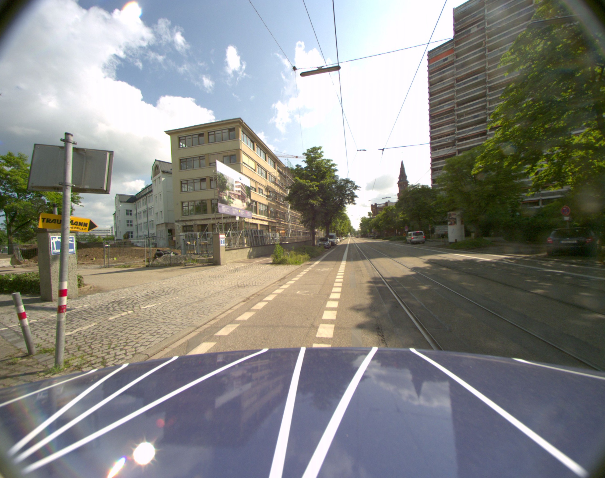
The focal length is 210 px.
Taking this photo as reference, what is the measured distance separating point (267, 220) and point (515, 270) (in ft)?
131

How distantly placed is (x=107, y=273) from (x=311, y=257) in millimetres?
13143

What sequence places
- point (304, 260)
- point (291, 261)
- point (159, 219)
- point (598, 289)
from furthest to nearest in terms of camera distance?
point (159, 219) → point (304, 260) → point (291, 261) → point (598, 289)

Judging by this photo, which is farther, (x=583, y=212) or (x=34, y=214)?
(x=34, y=214)

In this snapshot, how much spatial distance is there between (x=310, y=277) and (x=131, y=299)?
238 inches

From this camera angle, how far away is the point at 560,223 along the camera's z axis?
58.0 ft

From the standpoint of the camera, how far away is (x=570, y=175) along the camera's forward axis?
1465 cm

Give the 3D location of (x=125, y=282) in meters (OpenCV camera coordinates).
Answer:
(-7.53, 1.74, 8.98)

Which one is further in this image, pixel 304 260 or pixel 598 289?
pixel 304 260

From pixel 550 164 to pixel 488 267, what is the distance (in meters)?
9.73

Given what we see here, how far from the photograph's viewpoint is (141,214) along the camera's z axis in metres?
73.7

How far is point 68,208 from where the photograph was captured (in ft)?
80.9

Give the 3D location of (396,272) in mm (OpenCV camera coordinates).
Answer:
(3839, 1288, 8779)

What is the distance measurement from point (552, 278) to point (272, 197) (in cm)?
4941

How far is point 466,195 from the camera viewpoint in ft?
68.0

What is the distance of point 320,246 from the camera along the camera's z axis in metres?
26.6

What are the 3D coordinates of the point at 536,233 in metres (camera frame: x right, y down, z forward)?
(21.51, -0.70, 19.66)

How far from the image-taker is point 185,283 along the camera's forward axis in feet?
28.3

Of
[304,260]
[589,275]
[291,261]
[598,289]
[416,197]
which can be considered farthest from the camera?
[416,197]

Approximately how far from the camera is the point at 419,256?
561 inches

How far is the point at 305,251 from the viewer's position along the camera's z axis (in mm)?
17312

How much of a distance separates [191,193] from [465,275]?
3952cm

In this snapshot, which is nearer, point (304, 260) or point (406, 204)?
point (304, 260)
